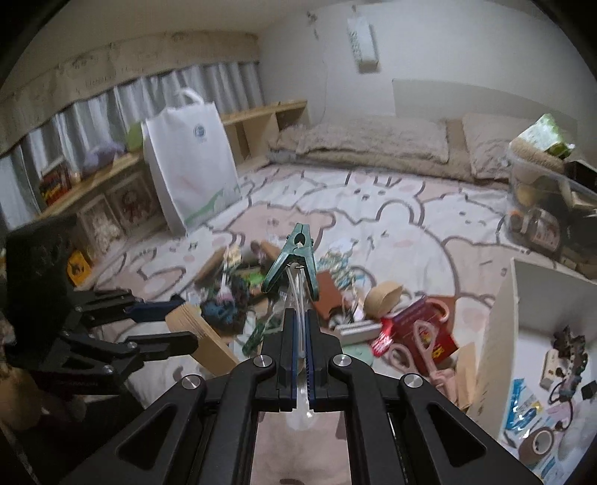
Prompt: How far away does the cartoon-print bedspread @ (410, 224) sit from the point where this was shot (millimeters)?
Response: 509 millimeters

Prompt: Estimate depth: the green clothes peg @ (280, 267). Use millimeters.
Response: 143 millimeters

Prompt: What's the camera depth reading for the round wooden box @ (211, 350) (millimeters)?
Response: 160 millimeters

